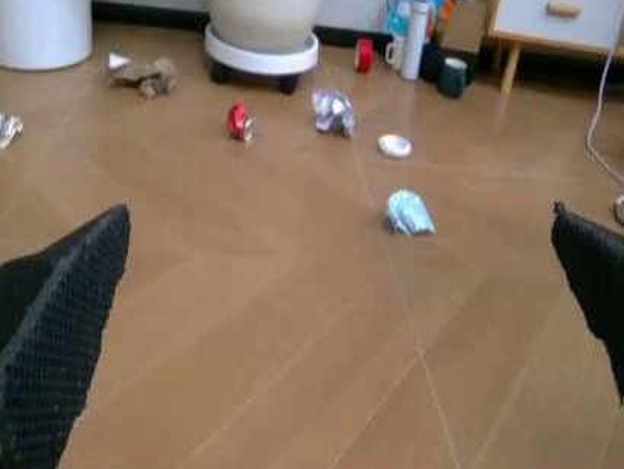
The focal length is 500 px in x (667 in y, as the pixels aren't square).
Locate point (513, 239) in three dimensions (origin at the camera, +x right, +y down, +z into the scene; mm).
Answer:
(473, 9, 1170)

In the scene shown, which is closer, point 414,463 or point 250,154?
point 414,463

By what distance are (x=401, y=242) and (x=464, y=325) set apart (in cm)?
21.8

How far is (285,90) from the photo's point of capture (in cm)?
160.8

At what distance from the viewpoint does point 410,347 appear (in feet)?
2.846

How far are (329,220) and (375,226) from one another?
0.106 metres

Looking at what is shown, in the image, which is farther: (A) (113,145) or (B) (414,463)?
(A) (113,145)

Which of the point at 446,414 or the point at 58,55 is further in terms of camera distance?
the point at 58,55

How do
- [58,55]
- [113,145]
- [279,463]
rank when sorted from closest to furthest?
[279,463] → [113,145] → [58,55]

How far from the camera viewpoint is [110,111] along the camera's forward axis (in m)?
1.348

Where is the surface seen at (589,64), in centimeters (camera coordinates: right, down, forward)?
(122.9, -56.5, 218.7)

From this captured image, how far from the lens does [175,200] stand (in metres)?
1.085

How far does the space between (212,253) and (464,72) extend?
3.854ft

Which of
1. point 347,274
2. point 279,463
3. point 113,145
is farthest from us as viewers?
point 113,145

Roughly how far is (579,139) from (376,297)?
1108 mm

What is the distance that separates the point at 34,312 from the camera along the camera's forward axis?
2.91 inches

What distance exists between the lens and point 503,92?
1900 mm

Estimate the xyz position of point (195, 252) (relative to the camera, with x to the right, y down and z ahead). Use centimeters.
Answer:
(-23.4, 2.6, 96.8)

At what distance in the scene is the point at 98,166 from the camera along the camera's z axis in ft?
3.719

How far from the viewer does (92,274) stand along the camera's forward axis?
9.3 centimetres

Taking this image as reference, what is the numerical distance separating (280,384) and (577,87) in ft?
6.173

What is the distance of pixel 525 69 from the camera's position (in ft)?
7.092

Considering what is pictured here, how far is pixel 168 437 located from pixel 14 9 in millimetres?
1218
